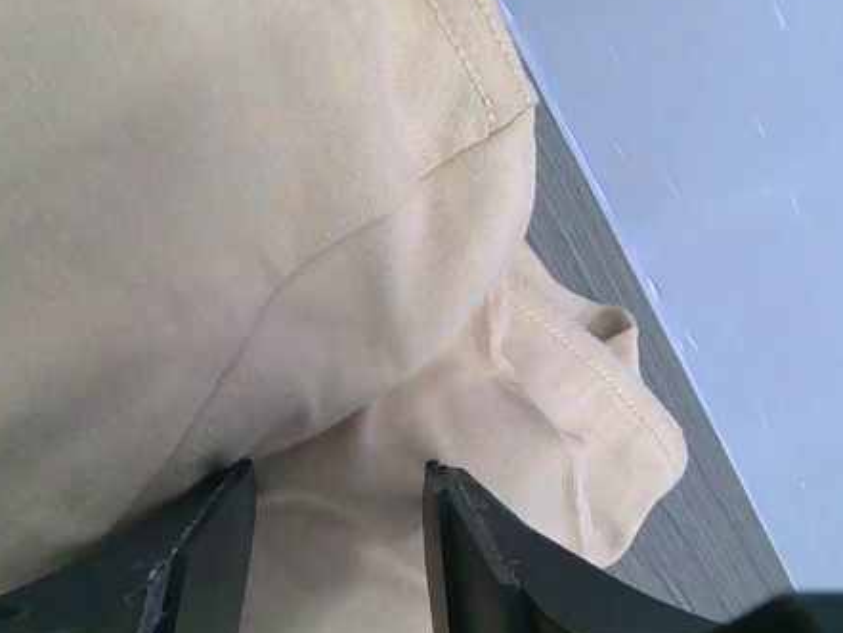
Prompt: What is the projected distance from the fingertips to the tan cloth at pixel [109, 217] along the approach direction, in cm? Reply in plain English.
Response: Approx. 2.4 centimetres.

Prompt: Can you confirm the tan cloth at pixel [109, 217] lies to the right of the end effector? Yes or no?
Response: No.

